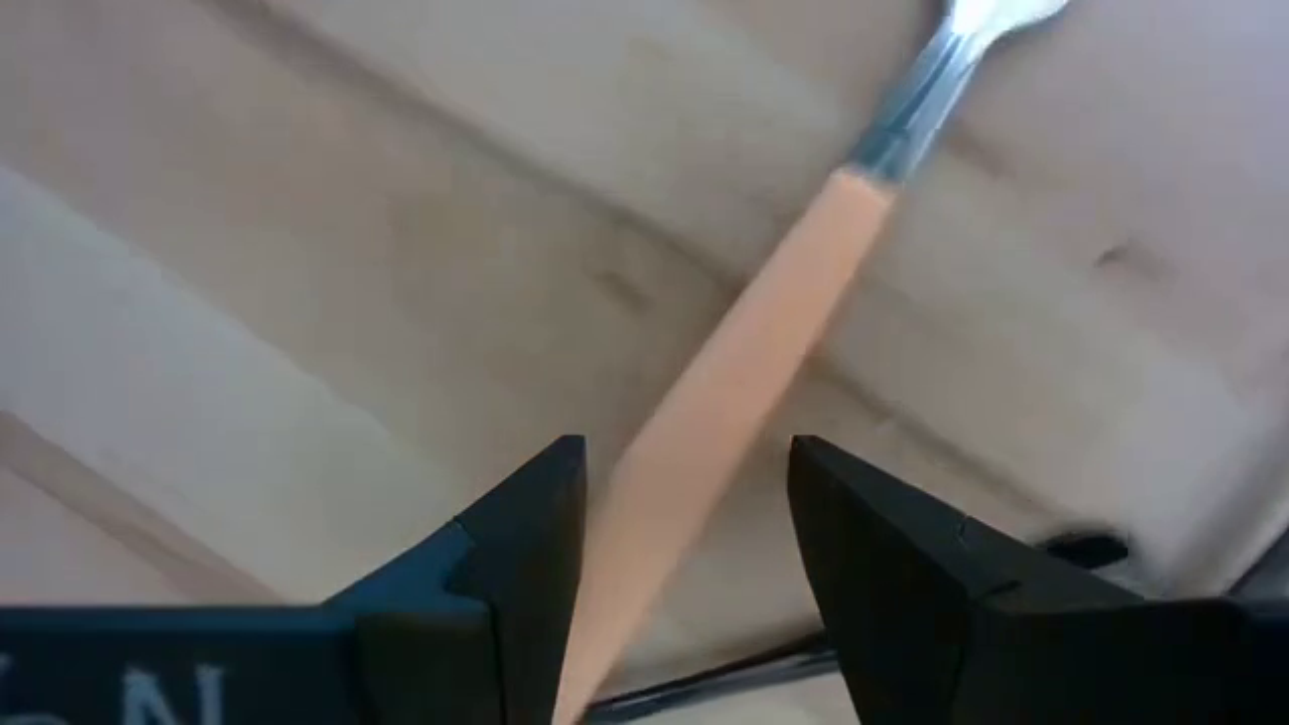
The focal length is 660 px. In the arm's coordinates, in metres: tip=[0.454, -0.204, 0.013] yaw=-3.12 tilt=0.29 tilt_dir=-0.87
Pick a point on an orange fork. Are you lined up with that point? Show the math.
Orange fork: pixel (750, 383)
Where the gripper would land: (705, 474)
Offset right in the image ~ 0.007 m
Offset up in the image ~ 0.017 m
Image right, in the arm's axes = (cos(yaw), sin(yaw)) = (cos(-3.12), sin(-3.12)) = (-1.000, -0.022)
Image up, in the arm's axes = (-sin(yaw), cos(yaw)) = (0.022, -1.000)
Move = offset right * image right + offset up * image up = 0.007 * (-1.000, -0.022) + 0.017 * (0.022, -1.000) = (-0.007, -0.017) m
Target = tip + move = (0.454, -0.204) + (-0.007, -0.017) = (0.447, -0.221) m
Length of the move = sqrt((-0.007)**2 + (-0.017)**2) = 0.018 m
Lined up (within 0.02 m)? 0.018 < 0.02, so yes
